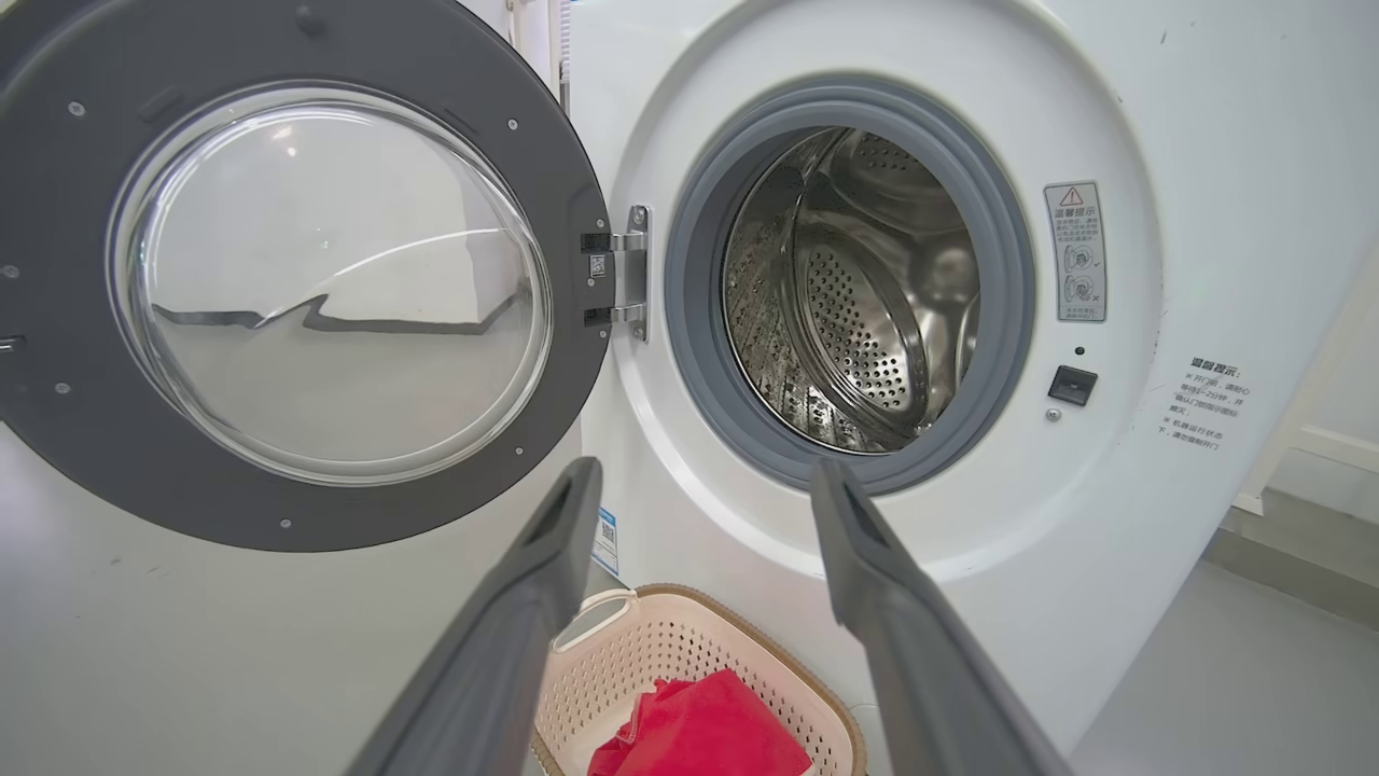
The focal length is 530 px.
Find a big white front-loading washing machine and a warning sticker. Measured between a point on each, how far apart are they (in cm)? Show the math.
Big white front-loading washing machine: pixel (998, 213), depth: about 31.9 cm
Warning sticker: pixel (1070, 197), depth: about 29.3 cm
Gap across the image: about 2.7 cm
Depth gap = 31.9 - 29.3 = 2.6 cm
Straight-line distance = sqrt(gap across the image^2 + depth gap^2) = sqrt(2.7^2 + 2.6^2) = 3.7 cm
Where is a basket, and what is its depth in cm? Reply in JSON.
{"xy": [672, 637], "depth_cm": 58.2}
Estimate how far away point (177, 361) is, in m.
0.346
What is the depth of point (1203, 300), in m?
0.254
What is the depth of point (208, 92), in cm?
31.9
